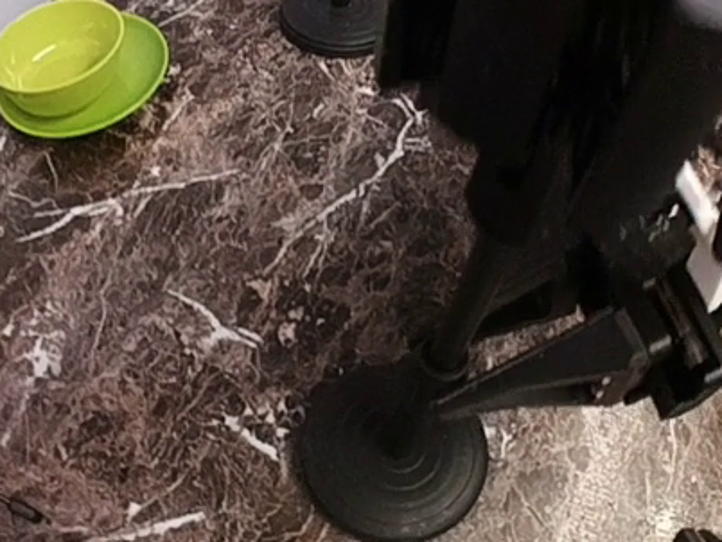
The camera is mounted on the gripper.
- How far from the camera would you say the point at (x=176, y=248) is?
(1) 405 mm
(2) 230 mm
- (1) 405 mm
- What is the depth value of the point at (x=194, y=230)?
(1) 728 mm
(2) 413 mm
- (2) 413 mm
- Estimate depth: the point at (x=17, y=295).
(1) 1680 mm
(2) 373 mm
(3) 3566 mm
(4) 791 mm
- (2) 373 mm
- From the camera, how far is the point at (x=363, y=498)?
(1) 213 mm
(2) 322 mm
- (2) 322 mm
